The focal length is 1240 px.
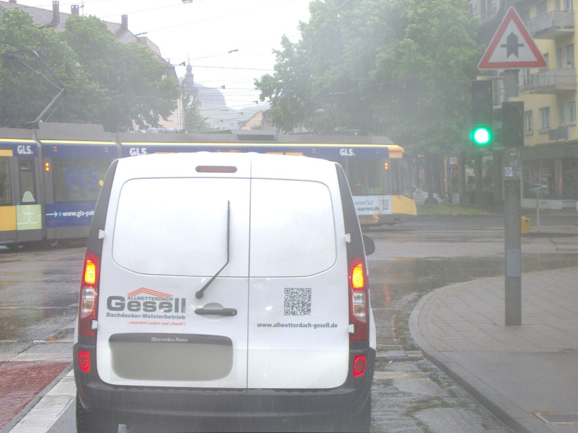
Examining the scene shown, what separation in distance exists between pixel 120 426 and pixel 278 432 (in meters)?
0.95

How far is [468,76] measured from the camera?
6318 cm

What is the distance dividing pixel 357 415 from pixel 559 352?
6101 mm

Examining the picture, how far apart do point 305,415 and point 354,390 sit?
313 mm

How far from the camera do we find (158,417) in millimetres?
6758

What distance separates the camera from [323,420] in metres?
6.80

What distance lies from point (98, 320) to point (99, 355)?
0.21 m

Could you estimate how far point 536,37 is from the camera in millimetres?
14724

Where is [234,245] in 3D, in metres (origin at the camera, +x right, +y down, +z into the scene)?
(-0.30, 0.16, 6.84)

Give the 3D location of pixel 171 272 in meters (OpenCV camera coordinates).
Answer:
(-0.65, 0.31, 6.84)

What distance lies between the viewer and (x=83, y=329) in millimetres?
6979

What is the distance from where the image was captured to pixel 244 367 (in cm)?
682

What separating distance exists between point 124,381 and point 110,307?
1.37 feet

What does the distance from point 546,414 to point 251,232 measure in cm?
274

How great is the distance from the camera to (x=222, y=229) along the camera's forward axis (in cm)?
686

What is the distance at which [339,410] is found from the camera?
6.80m

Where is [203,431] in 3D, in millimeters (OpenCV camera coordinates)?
(-466, 1168, 6771)

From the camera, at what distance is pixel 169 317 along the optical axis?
6898 millimetres
